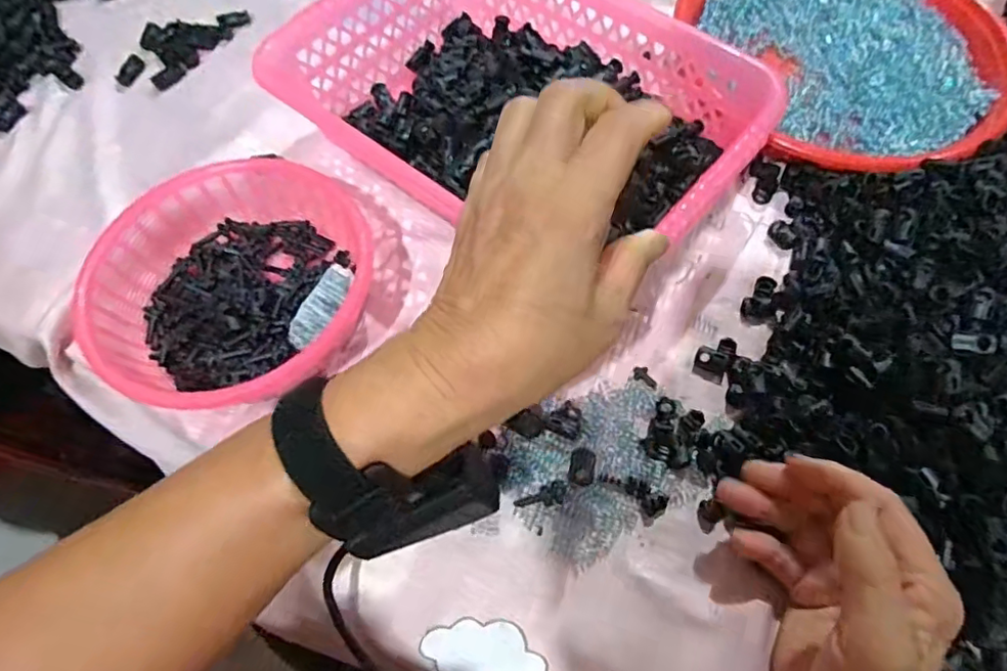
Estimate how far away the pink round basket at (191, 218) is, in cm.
38.2
